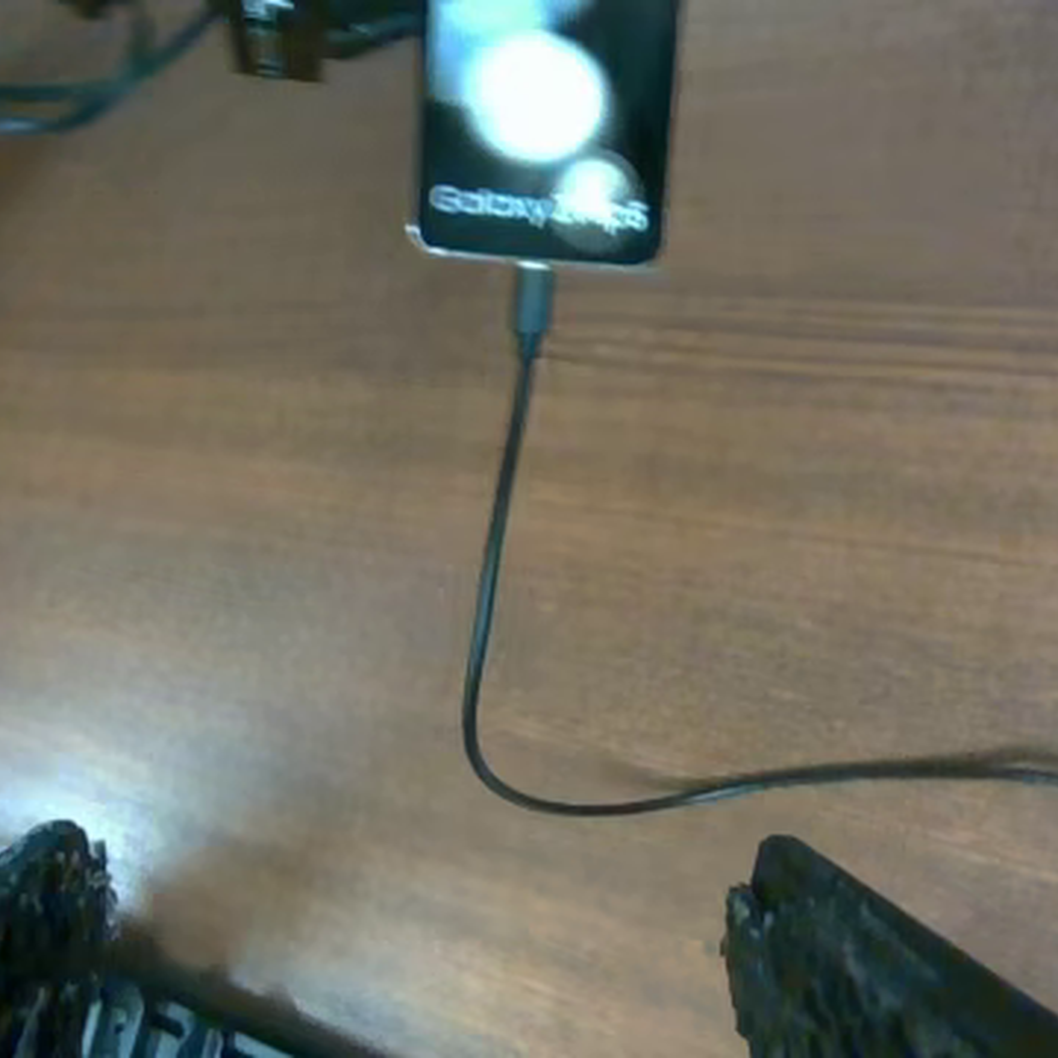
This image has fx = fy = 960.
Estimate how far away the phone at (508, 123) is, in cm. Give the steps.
True size: about 6.9 cm
Edge pixels: (421, 117), (667, 136)
Apparent size = sqrt((667 - 421)^2 + (136 - 117)^2) = 247 px
Distance from the camera = focal length * true size / apparent size = 960 * 6.9 / 247 = 26.8 cm
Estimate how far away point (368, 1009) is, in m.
0.410
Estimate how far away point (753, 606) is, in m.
0.387
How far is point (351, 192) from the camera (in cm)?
55.4
